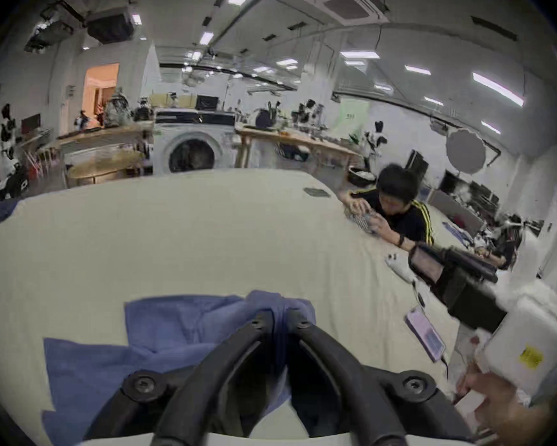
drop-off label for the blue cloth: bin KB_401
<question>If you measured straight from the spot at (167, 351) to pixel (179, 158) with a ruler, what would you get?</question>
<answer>130.7 centimeters.</answer>
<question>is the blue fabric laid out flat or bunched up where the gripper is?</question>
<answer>bunched up</answer>
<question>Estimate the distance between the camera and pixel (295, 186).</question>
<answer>92.9 centimeters.</answer>
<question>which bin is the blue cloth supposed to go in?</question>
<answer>the blue cloth should go in bin KB_401.</answer>
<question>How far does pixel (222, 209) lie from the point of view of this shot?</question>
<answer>58.3 centimeters.</answer>
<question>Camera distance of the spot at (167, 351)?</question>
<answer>19.5 centimeters.</answer>
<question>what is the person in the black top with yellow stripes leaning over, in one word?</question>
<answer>table</answer>
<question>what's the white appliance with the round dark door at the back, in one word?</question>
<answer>washer</answer>
